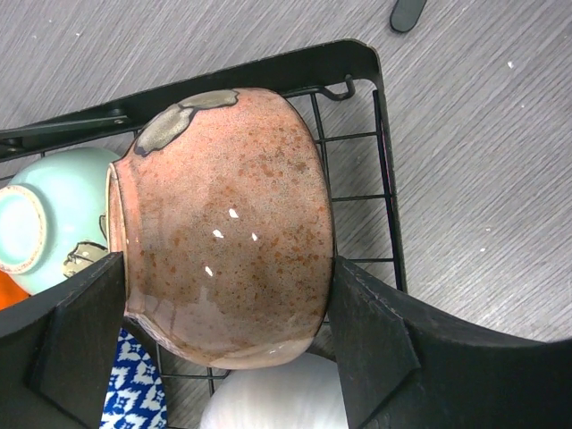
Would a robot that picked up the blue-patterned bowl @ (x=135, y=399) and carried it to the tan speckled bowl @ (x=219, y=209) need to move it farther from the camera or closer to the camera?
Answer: closer
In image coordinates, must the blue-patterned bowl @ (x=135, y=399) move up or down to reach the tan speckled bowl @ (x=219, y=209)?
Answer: up
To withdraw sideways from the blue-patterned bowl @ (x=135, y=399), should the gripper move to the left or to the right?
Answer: right
